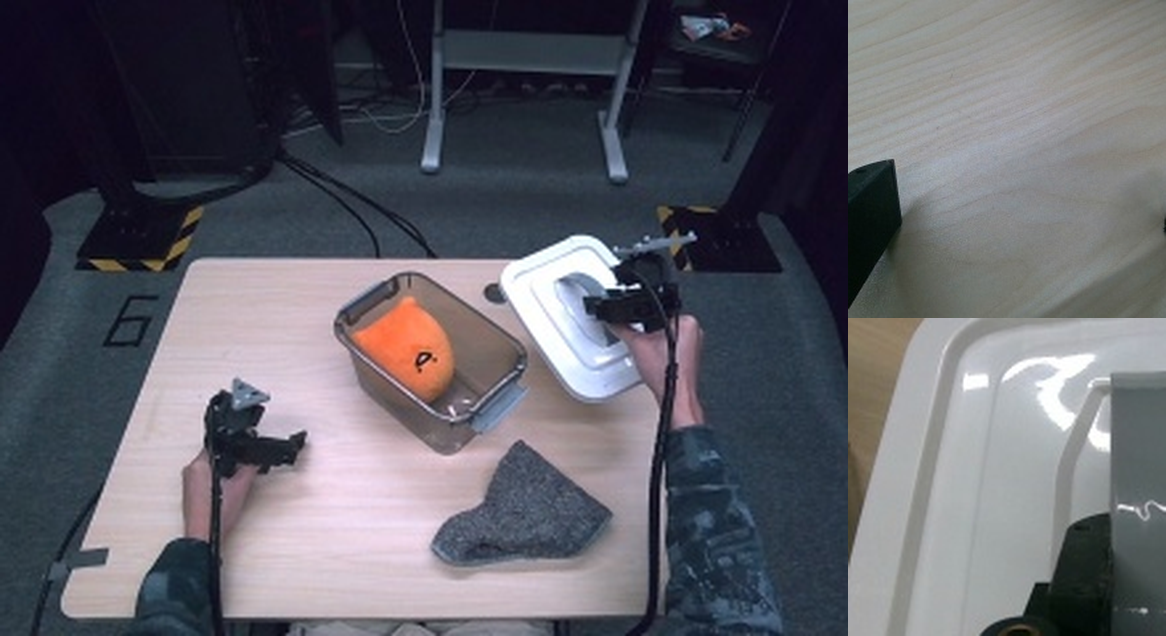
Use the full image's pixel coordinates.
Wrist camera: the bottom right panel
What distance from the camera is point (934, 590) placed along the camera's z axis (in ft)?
0.460

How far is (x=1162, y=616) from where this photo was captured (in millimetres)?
72

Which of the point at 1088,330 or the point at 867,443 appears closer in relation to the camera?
the point at 1088,330

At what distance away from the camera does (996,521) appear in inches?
5.84

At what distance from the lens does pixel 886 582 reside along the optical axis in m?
0.141

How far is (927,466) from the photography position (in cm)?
17.0

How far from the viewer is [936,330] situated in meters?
0.198

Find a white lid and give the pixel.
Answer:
[985,475]

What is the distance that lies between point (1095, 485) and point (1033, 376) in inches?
2.04

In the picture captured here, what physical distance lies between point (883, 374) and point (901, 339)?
0.036m

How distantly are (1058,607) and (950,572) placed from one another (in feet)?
0.249

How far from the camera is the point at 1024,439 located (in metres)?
0.165

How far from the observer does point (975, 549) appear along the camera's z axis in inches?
5.68

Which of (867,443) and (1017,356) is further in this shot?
(867,443)

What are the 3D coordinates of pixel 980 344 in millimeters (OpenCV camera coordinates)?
(-8, -48, 194)

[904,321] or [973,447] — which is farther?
[904,321]

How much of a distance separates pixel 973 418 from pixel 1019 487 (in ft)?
0.117

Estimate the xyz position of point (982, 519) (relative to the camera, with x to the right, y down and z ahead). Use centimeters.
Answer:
(-0.6, 1.3, 15.1)
